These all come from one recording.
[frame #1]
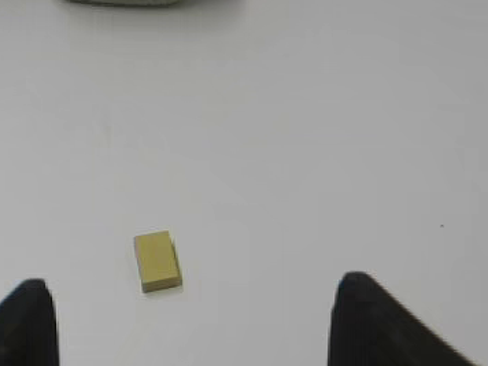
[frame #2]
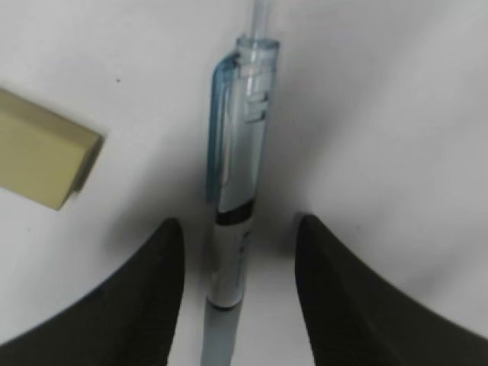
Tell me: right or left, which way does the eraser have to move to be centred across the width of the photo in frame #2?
right
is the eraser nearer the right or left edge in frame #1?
left
